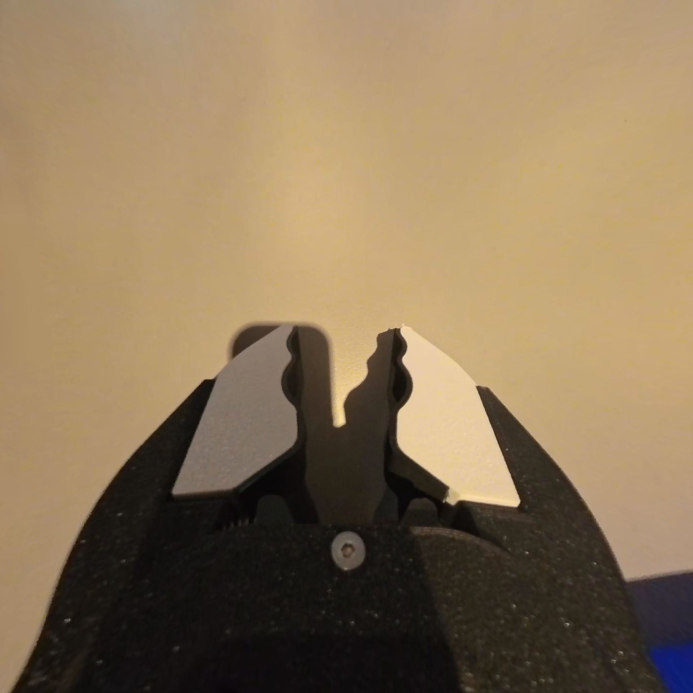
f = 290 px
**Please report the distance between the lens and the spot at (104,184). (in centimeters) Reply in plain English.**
In camera coordinates, the spot at (104,184) has a depth of 15.6 cm.

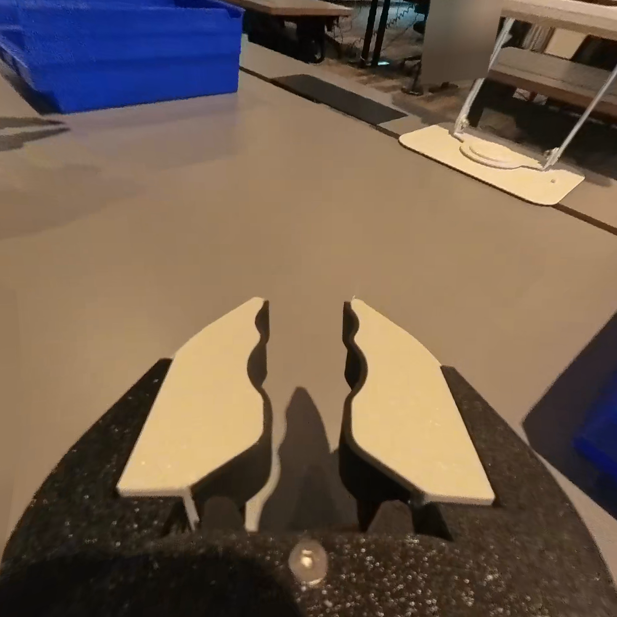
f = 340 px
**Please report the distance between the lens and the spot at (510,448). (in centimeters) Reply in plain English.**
In camera coordinates, the spot at (510,448) has a depth of 6.9 cm.

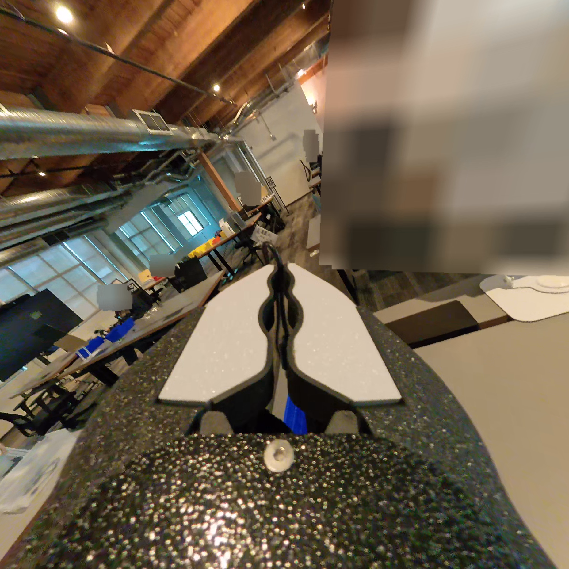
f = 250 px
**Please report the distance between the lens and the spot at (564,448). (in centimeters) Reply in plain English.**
In camera coordinates, the spot at (564,448) has a depth of 33.4 cm.

